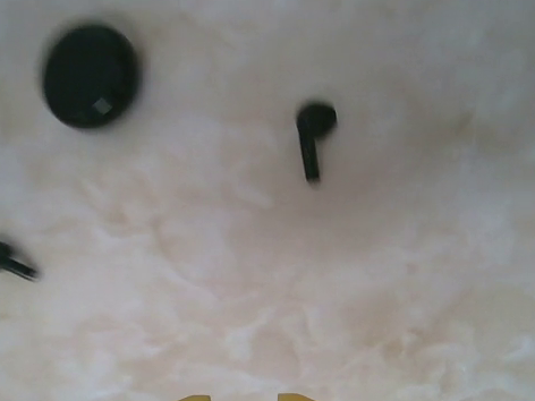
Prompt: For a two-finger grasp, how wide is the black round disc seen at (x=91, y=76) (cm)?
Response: 4.5 cm, roughly.

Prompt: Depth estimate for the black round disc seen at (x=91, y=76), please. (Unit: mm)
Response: Approximately 196 mm.

